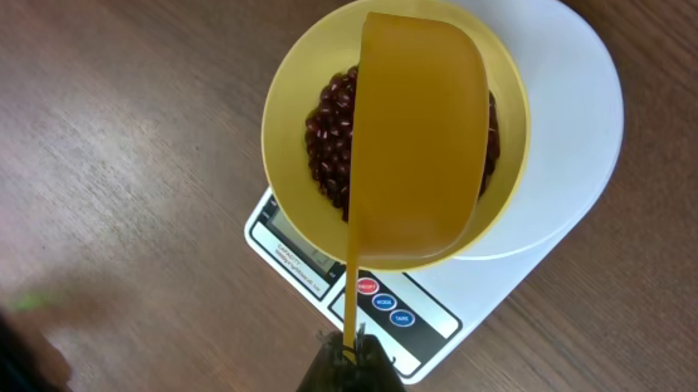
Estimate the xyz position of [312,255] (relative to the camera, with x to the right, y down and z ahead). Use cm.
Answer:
(-2.3, 3.9, 26.3)

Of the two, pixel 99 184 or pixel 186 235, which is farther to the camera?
pixel 99 184

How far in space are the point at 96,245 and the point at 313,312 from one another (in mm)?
200

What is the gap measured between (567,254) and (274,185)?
0.171m

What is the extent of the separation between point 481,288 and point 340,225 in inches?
3.48

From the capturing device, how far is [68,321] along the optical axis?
0.360 metres

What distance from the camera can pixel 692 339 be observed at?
0.216 meters

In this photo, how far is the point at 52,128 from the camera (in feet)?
1.148

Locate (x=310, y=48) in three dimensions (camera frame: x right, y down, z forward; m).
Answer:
(-0.018, -0.069, 0.193)

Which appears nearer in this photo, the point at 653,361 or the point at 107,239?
the point at 653,361

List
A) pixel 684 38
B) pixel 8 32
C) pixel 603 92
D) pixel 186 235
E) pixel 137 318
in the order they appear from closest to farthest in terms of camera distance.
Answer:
pixel 603 92, pixel 684 38, pixel 186 235, pixel 137 318, pixel 8 32

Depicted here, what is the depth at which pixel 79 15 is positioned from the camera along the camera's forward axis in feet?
1.092

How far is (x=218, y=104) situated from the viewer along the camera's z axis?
29.8cm

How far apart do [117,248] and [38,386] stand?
16.9 cm

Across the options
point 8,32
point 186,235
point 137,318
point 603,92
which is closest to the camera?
point 603,92

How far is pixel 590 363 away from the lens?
23.3 cm

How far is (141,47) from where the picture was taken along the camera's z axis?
0.316 m

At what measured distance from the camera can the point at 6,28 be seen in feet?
1.174

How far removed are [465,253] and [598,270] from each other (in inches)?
3.26

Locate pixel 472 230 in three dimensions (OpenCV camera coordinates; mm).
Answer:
(54, 15, 177)

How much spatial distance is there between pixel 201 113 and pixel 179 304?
14.9cm

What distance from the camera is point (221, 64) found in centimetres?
29.6

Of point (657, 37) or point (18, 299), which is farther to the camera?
point (18, 299)
